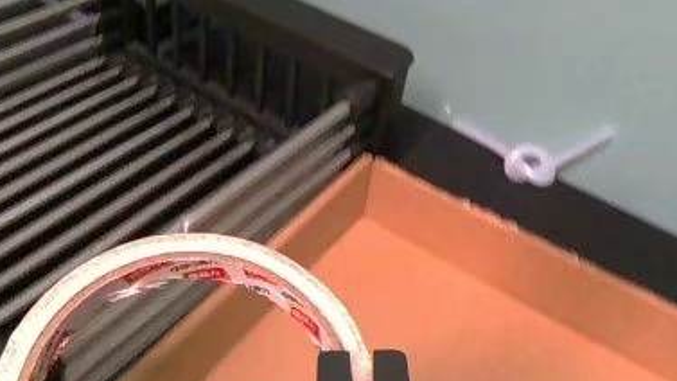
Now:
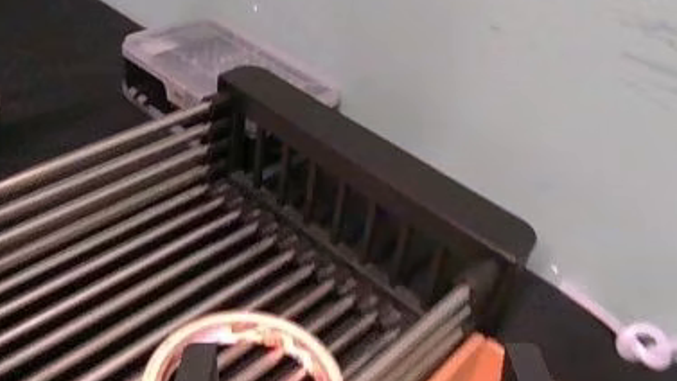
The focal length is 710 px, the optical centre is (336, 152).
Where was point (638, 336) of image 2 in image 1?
[523, 158]
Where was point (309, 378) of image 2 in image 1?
hidden
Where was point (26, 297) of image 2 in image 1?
out of view
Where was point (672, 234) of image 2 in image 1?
[546, 55]
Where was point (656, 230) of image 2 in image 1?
[531, 54]
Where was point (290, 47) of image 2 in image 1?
out of view
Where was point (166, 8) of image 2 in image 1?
out of view
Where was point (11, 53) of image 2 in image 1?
out of view
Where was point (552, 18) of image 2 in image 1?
out of view
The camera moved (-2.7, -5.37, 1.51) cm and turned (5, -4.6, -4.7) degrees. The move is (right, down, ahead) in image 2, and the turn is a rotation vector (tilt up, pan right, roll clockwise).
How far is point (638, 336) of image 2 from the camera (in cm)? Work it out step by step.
Match in image 1: (523, 158)
Lens distortion: small
Without the rotation = (523, 158) rotated by (-5, 4.6, 4.7) degrees = (583, 239)
Shift in y = 239 − 336 = -97 px
Pixels from centre = 239 − 152 = 87 px
Depth = (focal length × move down − pixels from centre × move ahead) ÷ shift = (710 × (-5.37) − 87 × 1.51) ÷ (-97) = (-3812.7 − 131.37) ÷ (-97) = -3944.07 ÷ (-97) = 40.7 cm
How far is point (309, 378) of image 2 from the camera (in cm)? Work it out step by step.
Match in image 1: hidden, so can't triangulate
Depth ≈ 35.7 cm
